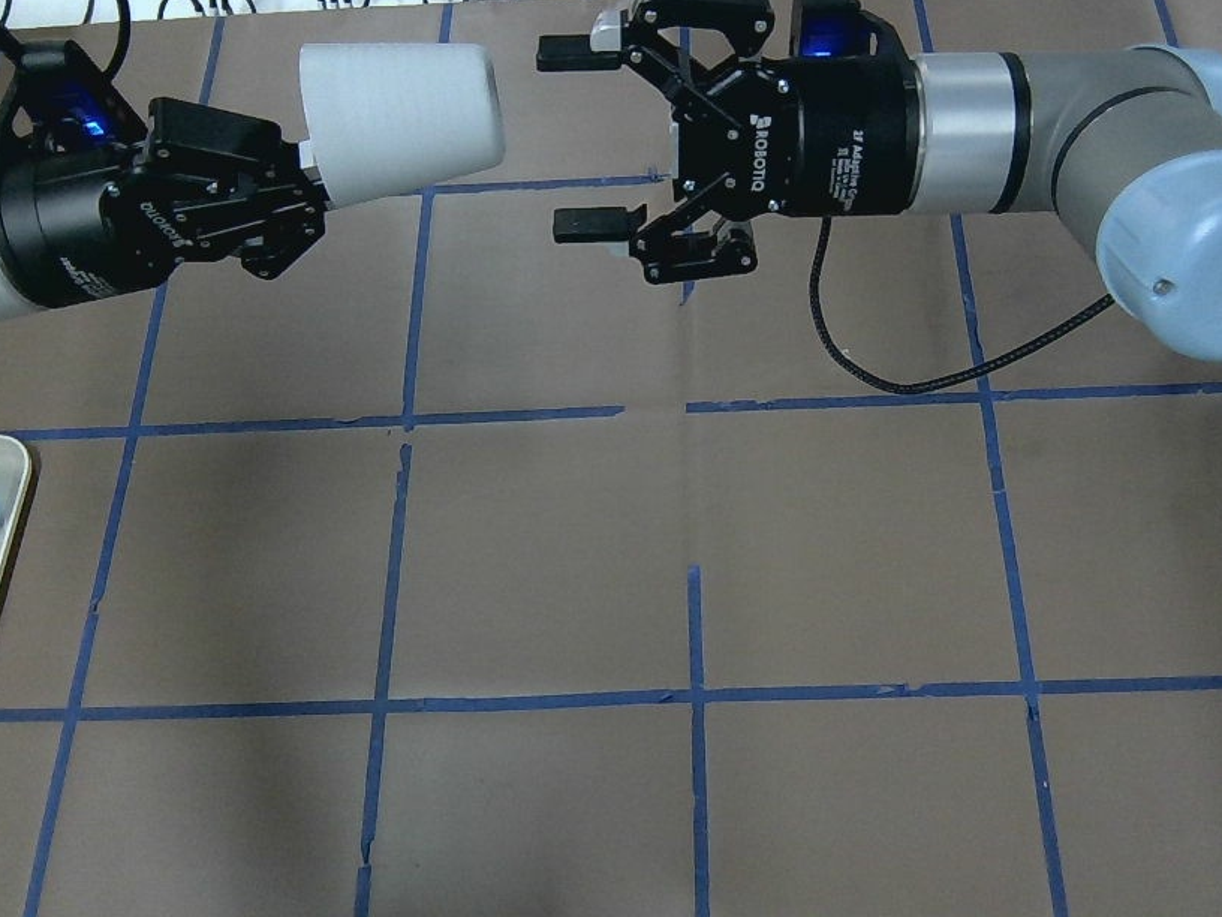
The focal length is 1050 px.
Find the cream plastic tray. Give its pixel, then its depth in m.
(3, 463), 0.896 m
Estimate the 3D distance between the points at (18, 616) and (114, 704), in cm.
11.9
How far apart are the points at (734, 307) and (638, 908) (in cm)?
48.6
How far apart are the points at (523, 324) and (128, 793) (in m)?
0.477
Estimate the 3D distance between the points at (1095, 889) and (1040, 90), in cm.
54.5
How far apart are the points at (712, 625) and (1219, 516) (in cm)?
41.1
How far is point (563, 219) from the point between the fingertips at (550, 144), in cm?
4.3
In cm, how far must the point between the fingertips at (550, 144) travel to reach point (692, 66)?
7.7
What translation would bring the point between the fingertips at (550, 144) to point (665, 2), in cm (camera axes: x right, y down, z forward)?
5.6, -4.5, -5.9
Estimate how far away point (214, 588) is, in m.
0.837
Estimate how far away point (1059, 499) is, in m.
0.833
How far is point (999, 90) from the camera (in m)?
0.472
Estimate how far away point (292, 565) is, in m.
0.843
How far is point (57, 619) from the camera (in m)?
0.839
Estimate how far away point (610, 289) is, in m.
0.940
